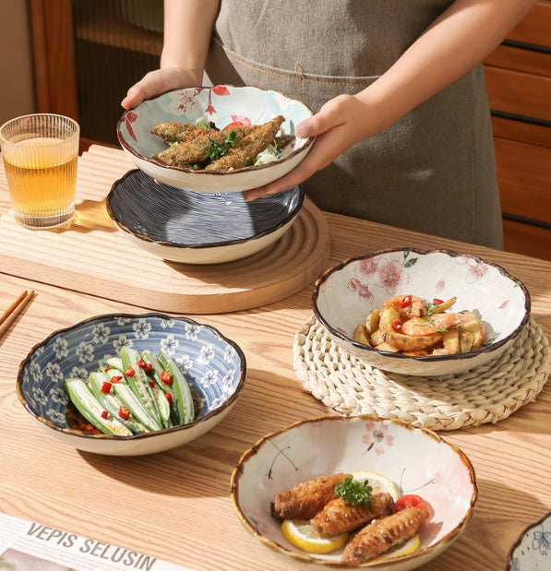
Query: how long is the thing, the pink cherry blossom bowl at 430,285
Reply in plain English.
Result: At full length, the pink cherry blossom bowl at 430,285 measures close to 0.22 m.
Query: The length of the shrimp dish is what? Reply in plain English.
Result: The estimate for the length of the shrimp dish is 0.12 m.
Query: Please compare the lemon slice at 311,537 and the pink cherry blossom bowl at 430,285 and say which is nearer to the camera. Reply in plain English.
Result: Of the lemon slice at 311,537 and the pink cherry blossom bowl at 430,285, the lower depth value goes to the lemon slice.
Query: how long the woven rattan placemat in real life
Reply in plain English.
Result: The maximum extent of the woven rattan placemat is roughly 0.23 m.
